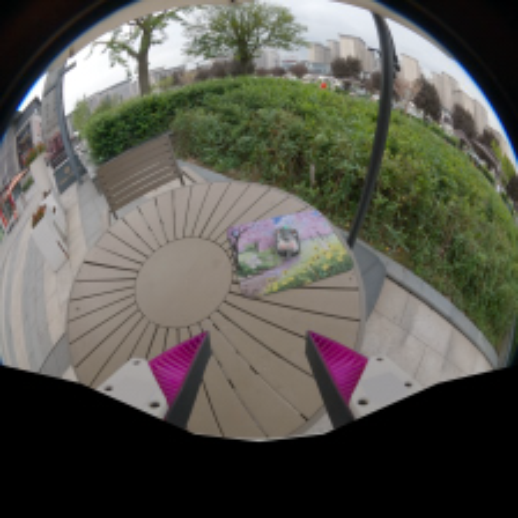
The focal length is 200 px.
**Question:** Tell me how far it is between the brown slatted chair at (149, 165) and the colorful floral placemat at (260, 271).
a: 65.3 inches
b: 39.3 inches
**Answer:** b

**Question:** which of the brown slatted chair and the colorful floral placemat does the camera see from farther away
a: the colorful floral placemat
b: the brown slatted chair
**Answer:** b

